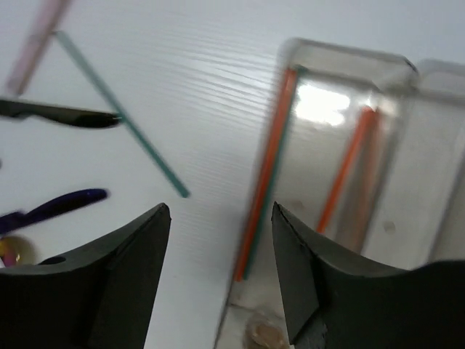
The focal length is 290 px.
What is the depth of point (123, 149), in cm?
26.5
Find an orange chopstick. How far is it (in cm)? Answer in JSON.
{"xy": [288, 87], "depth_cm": 23.8}
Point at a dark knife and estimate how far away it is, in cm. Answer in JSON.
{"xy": [78, 118], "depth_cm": 26.4}
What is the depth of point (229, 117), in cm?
24.8
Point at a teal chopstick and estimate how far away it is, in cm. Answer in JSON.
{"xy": [65, 40], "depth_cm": 25.7}
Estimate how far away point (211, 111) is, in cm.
24.9
